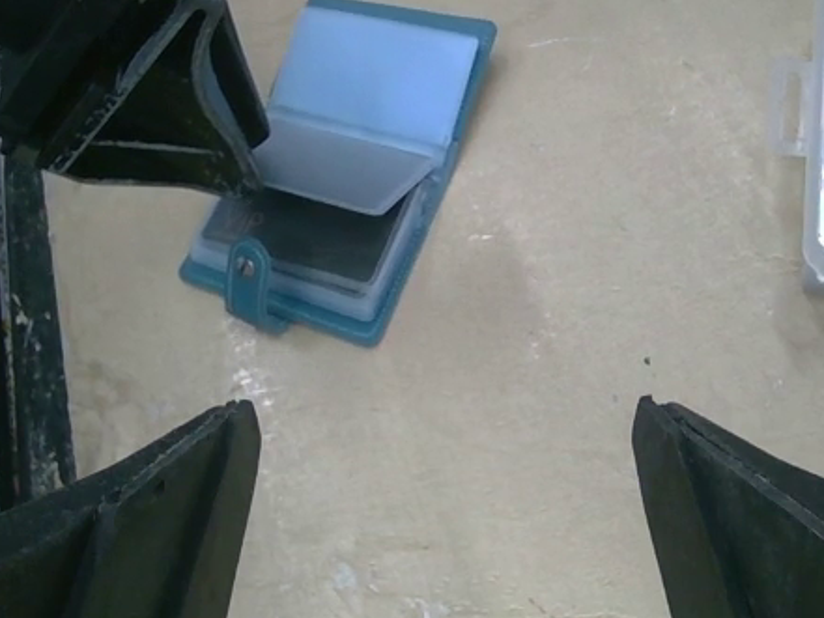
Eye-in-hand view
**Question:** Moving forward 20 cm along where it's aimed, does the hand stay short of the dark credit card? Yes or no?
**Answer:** no

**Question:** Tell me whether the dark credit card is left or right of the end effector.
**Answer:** left

